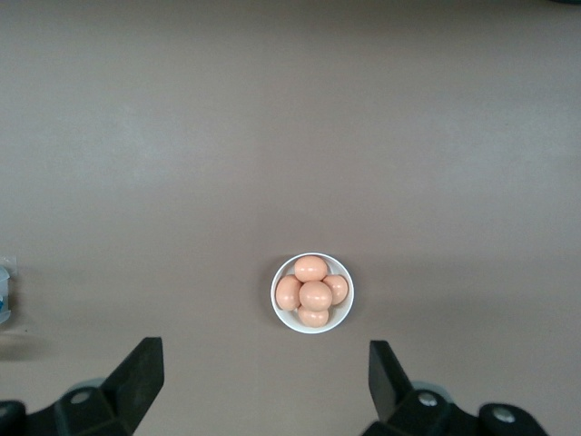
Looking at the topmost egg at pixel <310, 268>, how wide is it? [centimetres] 4.8 cm
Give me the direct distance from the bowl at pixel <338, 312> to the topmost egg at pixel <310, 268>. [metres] 0.084 m
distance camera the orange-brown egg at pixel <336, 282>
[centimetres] 50.8 cm
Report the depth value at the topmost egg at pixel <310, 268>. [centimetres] 50.0 cm
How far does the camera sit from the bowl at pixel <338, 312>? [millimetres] 521 mm
